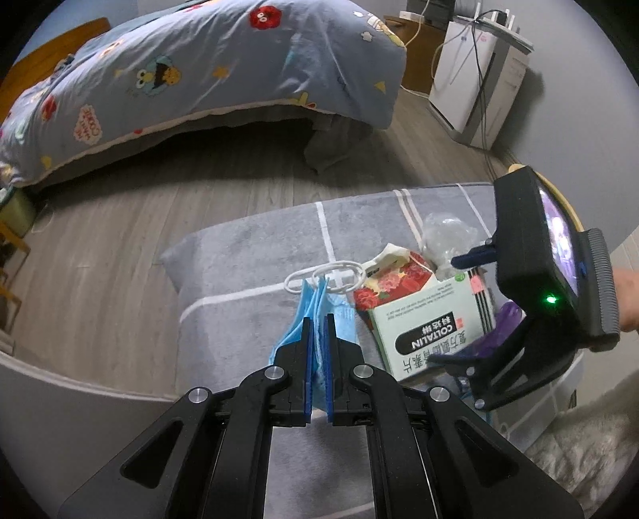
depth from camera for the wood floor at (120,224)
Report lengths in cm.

56.1 cm

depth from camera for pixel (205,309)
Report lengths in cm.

23.1 cm

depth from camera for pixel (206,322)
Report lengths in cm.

22.5 cm

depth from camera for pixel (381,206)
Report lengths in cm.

31.4 cm

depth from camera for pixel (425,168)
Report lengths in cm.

74.3 cm

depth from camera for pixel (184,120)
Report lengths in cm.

52.3 cm

